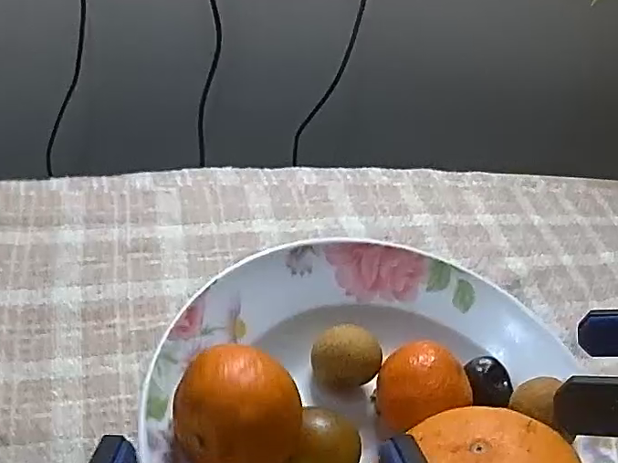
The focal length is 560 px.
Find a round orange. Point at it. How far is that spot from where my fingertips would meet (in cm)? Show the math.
Where the fingertips would meet: at (257, 449), depth: about 13.1 cm
Round orange: at (235, 403), depth: about 15.1 cm
Ahead = object depth - fingertip depth = 15.1 - 13.1 = 2.0 cm
Right of the fingertips: about -0.6 cm
Down from the fingertips: about -0.7 cm
Distance = sqrt(ahead^2 + right^2 + down^2) = sqrt(2.0^2 + (-0.6)^2 + (-0.7)^2) = 2.2 cm
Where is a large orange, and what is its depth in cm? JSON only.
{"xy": [505, 460], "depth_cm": 13.6}
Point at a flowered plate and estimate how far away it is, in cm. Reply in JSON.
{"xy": [277, 299], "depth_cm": 21.8}
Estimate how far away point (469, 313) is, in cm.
23.2
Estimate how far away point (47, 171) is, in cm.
43.3
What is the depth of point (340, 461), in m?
0.170
